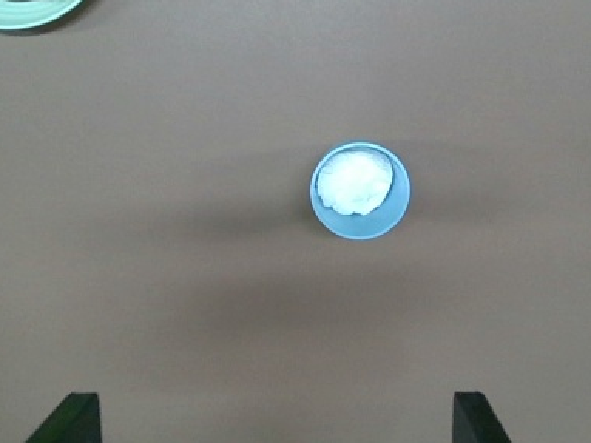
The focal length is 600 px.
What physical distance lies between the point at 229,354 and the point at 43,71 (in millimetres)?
326

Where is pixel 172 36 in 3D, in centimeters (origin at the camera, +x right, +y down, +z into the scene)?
(-11.3, -17.0, 54.0)

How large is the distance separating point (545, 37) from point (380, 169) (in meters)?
0.196

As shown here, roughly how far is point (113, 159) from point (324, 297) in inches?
9.62

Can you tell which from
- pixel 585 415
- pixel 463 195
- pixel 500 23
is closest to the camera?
pixel 500 23

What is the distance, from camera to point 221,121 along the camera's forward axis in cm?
56.0

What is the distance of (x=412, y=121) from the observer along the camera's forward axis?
0.558m

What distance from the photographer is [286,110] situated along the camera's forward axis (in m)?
0.557

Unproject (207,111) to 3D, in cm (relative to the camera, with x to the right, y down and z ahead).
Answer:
(-8.2, -10.3, 55.8)

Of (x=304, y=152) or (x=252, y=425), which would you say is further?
(x=252, y=425)

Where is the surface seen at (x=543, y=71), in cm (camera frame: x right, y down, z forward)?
(23.3, -14.0, 54.4)

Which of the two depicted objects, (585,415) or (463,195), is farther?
(585,415)

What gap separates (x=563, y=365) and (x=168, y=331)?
1.332 ft

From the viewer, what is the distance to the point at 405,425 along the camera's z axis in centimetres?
63.7

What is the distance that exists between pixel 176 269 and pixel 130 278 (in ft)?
0.154

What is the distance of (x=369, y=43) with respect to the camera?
1.772 feet

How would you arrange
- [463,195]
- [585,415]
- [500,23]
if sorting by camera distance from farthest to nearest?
[585,415] → [463,195] → [500,23]

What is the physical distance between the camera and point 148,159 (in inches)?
22.41

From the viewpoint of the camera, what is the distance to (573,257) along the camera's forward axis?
1.932 feet

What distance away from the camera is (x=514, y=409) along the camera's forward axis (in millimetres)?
631

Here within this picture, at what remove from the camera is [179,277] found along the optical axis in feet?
1.964

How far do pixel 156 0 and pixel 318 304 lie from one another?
328 mm

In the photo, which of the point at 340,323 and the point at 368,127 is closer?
the point at 368,127
